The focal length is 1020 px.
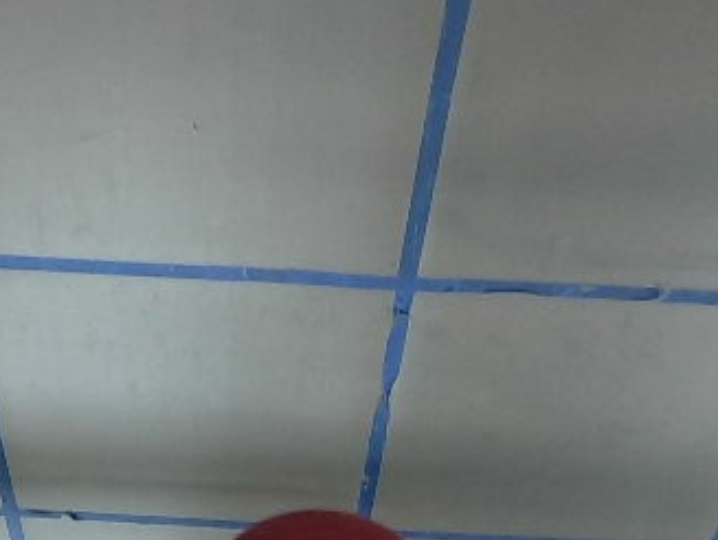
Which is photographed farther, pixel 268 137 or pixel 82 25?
pixel 268 137

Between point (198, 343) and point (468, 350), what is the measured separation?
0.150 m

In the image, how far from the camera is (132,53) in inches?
17.16

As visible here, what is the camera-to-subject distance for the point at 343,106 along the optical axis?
46.0 cm

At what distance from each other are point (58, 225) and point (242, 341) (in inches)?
4.88

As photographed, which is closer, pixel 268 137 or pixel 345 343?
pixel 268 137

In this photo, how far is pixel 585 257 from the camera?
0.528m

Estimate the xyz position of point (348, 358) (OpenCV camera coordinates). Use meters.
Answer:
(-0.006, 0.050, 0.576)

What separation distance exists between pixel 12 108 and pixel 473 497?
38.9 cm

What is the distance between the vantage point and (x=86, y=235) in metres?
0.507

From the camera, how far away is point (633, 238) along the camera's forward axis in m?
0.521

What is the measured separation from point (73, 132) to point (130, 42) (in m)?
0.057

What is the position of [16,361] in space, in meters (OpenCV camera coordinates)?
(-0.197, 0.053, 0.570)

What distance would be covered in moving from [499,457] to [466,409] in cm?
5.3

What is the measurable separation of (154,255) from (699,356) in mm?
302

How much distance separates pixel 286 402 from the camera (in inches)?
23.71

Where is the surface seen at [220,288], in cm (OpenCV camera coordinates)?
(-7.3, 1.0, 53.6)

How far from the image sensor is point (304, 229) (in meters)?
0.509

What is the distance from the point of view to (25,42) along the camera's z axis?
42.9 cm

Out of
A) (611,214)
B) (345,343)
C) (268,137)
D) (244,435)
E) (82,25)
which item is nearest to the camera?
(82,25)

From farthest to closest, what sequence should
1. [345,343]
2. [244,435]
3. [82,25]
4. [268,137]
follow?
[244,435] → [345,343] → [268,137] → [82,25]

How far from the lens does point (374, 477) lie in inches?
25.79
